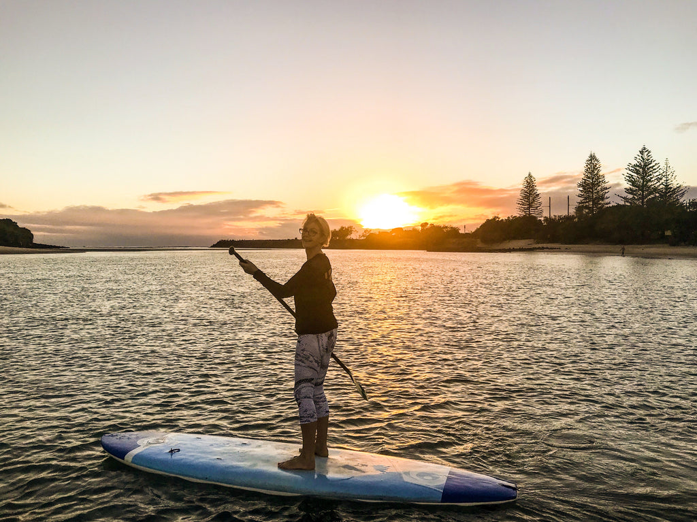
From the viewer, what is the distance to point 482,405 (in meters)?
9.98

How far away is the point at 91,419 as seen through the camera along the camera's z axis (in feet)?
29.9

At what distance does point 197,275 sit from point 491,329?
52.4m

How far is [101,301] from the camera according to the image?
3200 cm

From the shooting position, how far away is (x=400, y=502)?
19.8ft

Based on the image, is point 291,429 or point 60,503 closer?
point 60,503

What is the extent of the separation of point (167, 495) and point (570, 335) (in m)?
16.2

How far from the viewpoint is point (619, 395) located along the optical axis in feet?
34.6

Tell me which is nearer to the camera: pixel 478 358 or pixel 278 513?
pixel 278 513

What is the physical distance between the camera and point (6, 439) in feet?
26.6

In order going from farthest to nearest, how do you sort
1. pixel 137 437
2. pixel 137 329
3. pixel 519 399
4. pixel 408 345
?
pixel 137 329, pixel 408 345, pixel 519 399, pixel 137 437

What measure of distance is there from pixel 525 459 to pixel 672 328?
15962 millimetres

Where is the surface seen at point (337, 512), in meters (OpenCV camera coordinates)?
(-0.13, 3.20, 5.86)

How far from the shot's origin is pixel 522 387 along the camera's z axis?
11281mm

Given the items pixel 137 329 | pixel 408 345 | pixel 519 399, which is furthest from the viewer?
pixel 137 329

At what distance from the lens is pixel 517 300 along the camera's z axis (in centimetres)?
3039

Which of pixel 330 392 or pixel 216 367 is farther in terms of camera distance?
pixel 216 367

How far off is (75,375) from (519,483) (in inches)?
450

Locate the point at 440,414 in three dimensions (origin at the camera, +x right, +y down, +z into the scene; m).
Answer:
(1.89, 3.15, 9.45)

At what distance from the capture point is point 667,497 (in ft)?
20.1

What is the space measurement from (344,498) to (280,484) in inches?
35.0

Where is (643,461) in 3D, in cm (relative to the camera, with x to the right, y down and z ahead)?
(460, 313, 718)

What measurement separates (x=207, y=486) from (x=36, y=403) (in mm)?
5965
